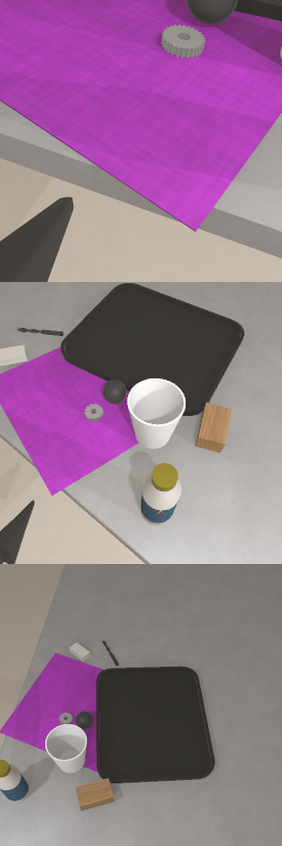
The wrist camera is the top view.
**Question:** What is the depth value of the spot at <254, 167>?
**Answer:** about 0.208 m

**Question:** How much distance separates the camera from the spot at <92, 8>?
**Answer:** about 0.307 m

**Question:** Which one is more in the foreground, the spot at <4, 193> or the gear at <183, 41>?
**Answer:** the gear at <183, 41>

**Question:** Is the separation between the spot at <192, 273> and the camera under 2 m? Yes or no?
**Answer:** yes

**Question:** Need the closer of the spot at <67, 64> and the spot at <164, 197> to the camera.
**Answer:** the spot at <164, 197>

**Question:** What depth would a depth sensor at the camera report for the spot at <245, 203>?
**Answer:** about 0.191 m

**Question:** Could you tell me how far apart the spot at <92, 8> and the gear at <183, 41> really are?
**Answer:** about 0.086 m

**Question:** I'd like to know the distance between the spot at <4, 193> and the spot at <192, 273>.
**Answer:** about 0.634 m

